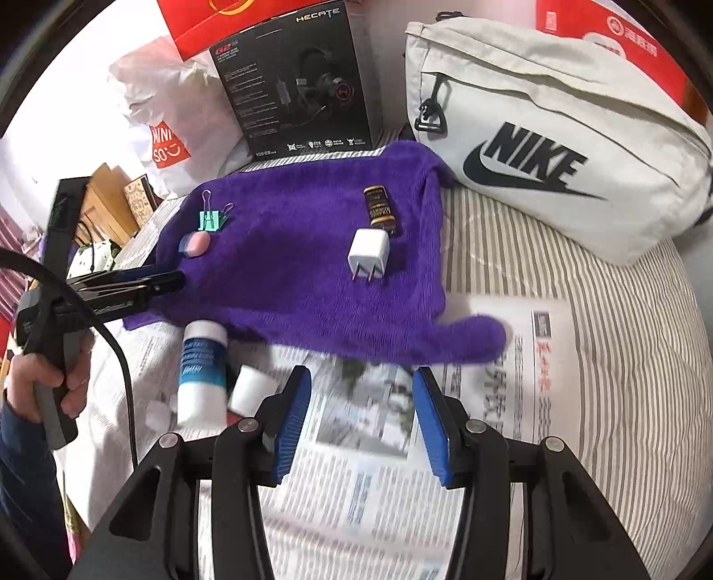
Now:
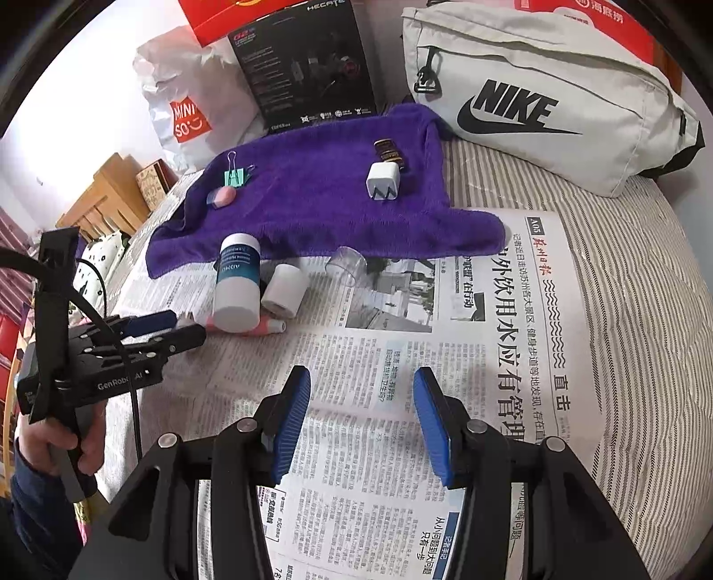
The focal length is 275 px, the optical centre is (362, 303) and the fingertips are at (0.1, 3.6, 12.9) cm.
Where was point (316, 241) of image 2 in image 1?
[286, 336]
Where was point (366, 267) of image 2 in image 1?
[341, 369]
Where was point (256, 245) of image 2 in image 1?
[222, 335]
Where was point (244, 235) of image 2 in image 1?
[208, 324]
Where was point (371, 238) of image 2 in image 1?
[348, 345]
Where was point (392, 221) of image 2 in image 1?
[372, 336]
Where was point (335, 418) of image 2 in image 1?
[304, 536]
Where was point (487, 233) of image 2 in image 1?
[485, 346]
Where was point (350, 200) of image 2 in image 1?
[330, 273]
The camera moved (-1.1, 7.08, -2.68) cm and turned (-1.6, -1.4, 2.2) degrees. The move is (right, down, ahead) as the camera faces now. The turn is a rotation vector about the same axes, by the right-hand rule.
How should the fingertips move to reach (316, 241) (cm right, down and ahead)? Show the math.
In image 1: (286, 336)
Lens distortion: small
Without the rotation = (286, 336) rotated by (1.6, 1.4, -2.2) degrees = (295, 331)
Shift in y = 331 - 241 = 90 px
Pixels from centre = 331 - 303 = 28 px
Depth = (focal length · move down - pixels from centre · move ahead) / shift = (275 · 7.08 - 28 · (-2.68)) / 90 = (1947 - (-75.04)) / 90 = 2022.04 / 90 = 22.5 cm
Right of the camera ≈ -3.9 cm
Down from the camera ≈ -5.2 cm
Offset = (right, down, depth) - fingertips = (-3.9, -5.2, 22.5) - (0.1, 3.6, 12.9) = (-4.0, -8.8, 9.6) cm
Between the fingers? no
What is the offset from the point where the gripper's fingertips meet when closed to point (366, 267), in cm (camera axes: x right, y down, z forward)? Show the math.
In image 1: (341, 369)
Lens distortion: small
Without the rotation = (341, 369) rotated by (1.6, 1.4, -2.2) degrees = (350, 361)
Shift in y = 361 - 267 = 94 px
Pixels from centre = 361 - 303 = 58 px
Depth = (focal length · move down - pixels from centre · move ahead) / shift = (275 · 7.08 - 58 · (-2.68)) / 94 = (1947 - (-155.44)) / 94 = 2102.44 / 94 = 22.4 cm
Right of the camera = (x - centre x) · depth / focal length = (366 - 362) · 22.4 / 275 = 0.3 cm
Down from the camera = (y - centre y) · depth / focal length = (267 - 303) · 22.4 / 275 = -2.9 cm
Offset = (right, down, depth) - fingertips = (0.3, -2.9, 22.4) - (0.1, 3.6, 12.9) = (0.2, -6.5, 9.5) cm
Between the fingers? no
